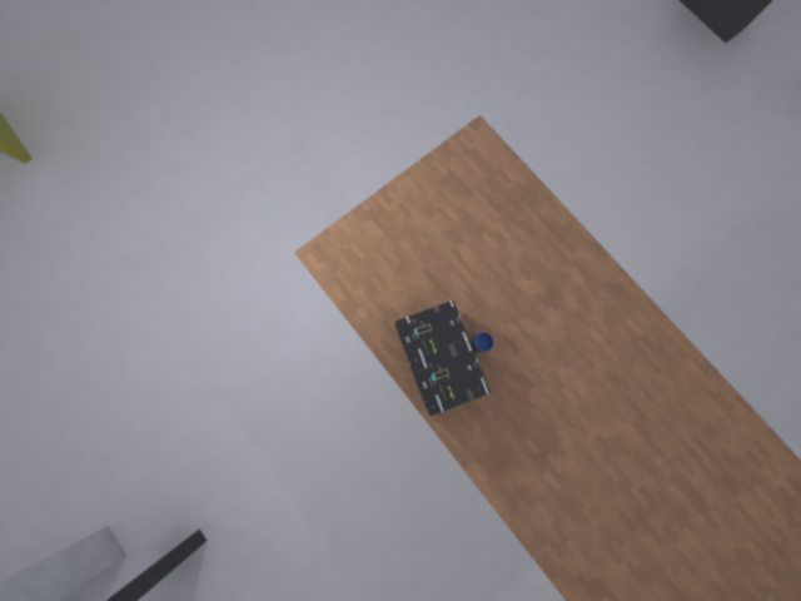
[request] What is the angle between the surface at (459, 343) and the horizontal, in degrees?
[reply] roughly 0°
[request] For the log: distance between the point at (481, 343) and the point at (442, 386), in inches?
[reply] roughly 5.9 in
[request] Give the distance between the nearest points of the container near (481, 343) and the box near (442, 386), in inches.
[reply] roughly 0.6 in
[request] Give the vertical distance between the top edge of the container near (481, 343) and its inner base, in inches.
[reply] roughly 1.1 in
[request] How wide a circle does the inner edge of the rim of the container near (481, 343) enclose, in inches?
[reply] roughly 1.6 in
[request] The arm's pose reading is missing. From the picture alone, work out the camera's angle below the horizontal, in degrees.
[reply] roughly 79°
